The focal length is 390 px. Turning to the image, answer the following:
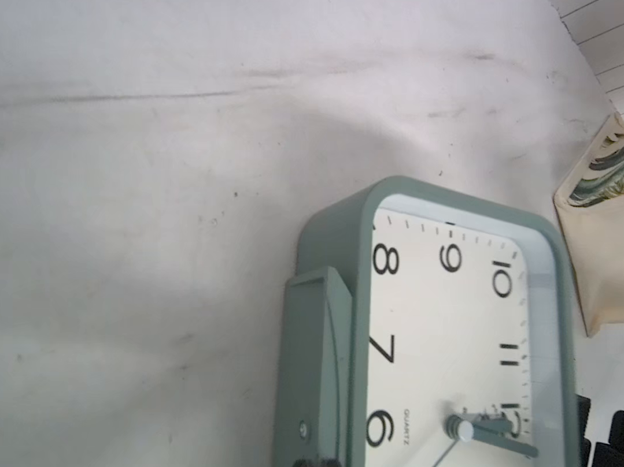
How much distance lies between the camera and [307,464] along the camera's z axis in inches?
3.47

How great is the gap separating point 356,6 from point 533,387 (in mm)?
180

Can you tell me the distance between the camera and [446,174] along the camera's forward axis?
0.726 feet

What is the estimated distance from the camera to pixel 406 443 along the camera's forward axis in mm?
129

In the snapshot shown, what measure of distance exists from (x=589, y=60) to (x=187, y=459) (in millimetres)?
623

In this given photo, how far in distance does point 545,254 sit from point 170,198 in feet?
0.519

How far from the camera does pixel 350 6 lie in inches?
7.14

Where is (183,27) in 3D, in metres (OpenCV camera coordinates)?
(-0.040, -0.059, 0.123)

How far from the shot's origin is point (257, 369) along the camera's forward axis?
0.126 m

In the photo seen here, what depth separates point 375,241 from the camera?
0.432 feet

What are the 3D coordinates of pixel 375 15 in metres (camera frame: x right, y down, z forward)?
(0.030, -0.097, 0.194)

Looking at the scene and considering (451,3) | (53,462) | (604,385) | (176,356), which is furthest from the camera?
(604,385)

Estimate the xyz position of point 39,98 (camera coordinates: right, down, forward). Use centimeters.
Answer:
(-6.6, -3.0, 9.5)

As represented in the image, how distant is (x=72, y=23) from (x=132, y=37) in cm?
1.5

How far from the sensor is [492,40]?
287mm

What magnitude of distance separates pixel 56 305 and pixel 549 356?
18.5 cm

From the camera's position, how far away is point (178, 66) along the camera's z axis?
12.1cm

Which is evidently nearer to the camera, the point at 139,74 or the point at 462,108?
the point at 139,74

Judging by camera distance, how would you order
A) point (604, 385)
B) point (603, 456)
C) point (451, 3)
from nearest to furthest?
point (603, 456) < point (451, 3) < point (604, 385)

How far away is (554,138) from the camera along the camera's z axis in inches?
14.18

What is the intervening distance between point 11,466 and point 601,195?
405 millimetres

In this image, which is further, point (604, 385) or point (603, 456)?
point (604, 385)

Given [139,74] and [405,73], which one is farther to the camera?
[405,73]
